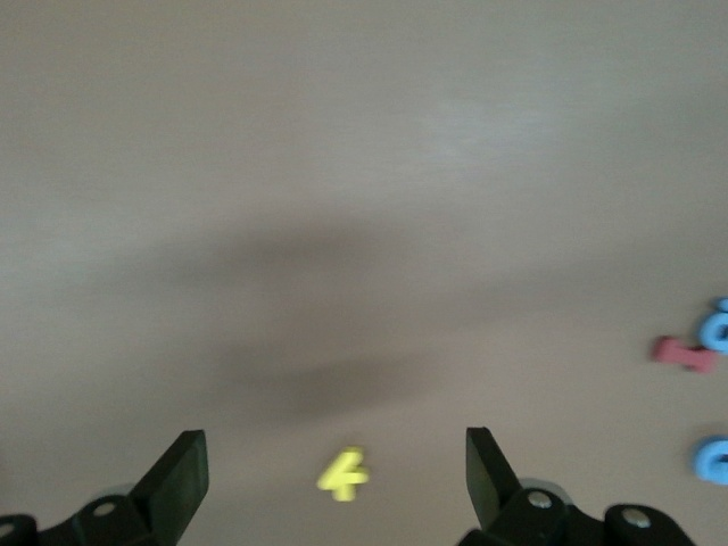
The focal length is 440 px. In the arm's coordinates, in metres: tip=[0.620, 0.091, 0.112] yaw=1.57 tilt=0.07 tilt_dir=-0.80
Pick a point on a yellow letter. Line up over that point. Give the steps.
Yellow letter: pixel (344, 474)
Where the gripper would land: (356, 338)
Offset right in the picture ≈ -0.009 m
Offset up in the picture ≈ -0.093 m
Picture right, in the arm's axes = (cos(yaw), sin(yaw)) = (cos(1.57), sin(1.57)) = (0.001, 1.000)
Picture up, in the arm's axes = (-sin(yaw), cos(yaw)) = (-1.000, 0.001)
Move = offset right × picture right + offset up × picture up = -0.009 × (0.001, 1.000) + (-0.093) × (-1.000, 0.001) = (0.093, -0.009) m
New position = tip + move = (0.620, 0.091) + (0.093, -0.009) = (0.713, 0.082) m
Length of the move = √(0.093² + (-0.009)²) = 0.093 m
Lined up to begin with (within 0.02 m)? 0.093 ≥ 0.02, so no
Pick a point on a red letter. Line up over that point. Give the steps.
Red letter: pixel (684, 354)
Where the gripper would land: (356, 338)
Offset right in the picture ≈ 0.204 m
Offset up in the picture ≈ -0.010 m
Picture right, in the arm's axes = (cos(yaw), sin(yaw)) = (cos(1.57), sin(1.57)) = (0.001, 1.000)
Picture up, in the arm's axes = (-sin(yaw), cos(yaw)) = (-1.000, 0.001)
Move = offset right × picture right + offset up × picture up = 0.204 × (0.001, 1.000) + (-0.010) × (-1.000, 0.001) = (0.010, 0.204) m
New position = tip + move = (0.620, 0.091) + (0.010, 0.204) = (0.630, 0.295) m
Length of the move = √(0.010² + 0.204²) = 0.204 m
Lined up to begin with (within 0.02 m)? 0.204 ≥ 0.02, so no
